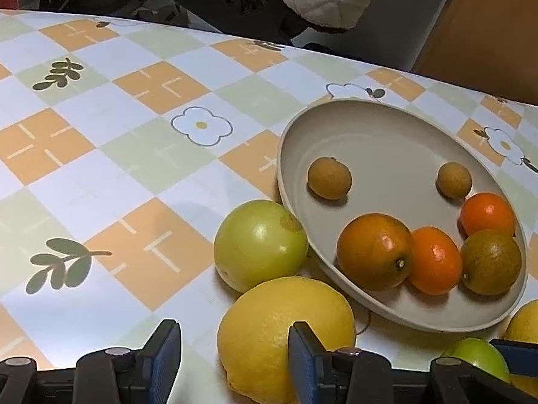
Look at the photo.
Q: Which way should the gripper drift, left or right, to steer clear of the beige plate located at (392, 151)?
A: left
Q: If the small round brown fruit located at (327, 178) and the large lemon located at (253, 329) were slid sideways until both sat on one line of sight from the camera, which would block the view of the other, the small round brown fruit located at (327, 178) or the large lemon located at (253, 329)?
A: the large lemon
Q: If something moved straight from the lens to each object at the same pace, which trip, to the small round brown fruit located at (327, 178) or the large lemon located at (253, 329), would be slower?
A: the small round brown fruit
